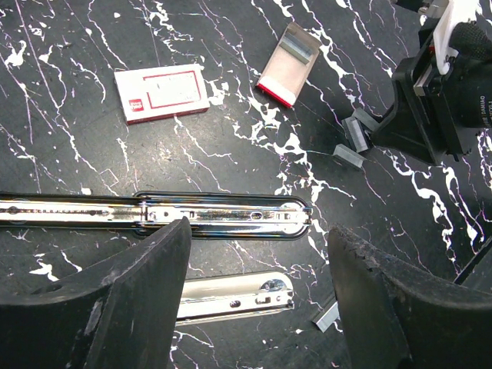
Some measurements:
**What's the z-distance of the red label from the camera?**
10.2in

**How far is the white box at pixel 162,92 from me, looking through this camera?**
10.5in

**How far should the jaws open to grab the white box at pixel 162,92?**
1.6in

**Okay, and how long is the white box at pixel 162,92?**
2.6in

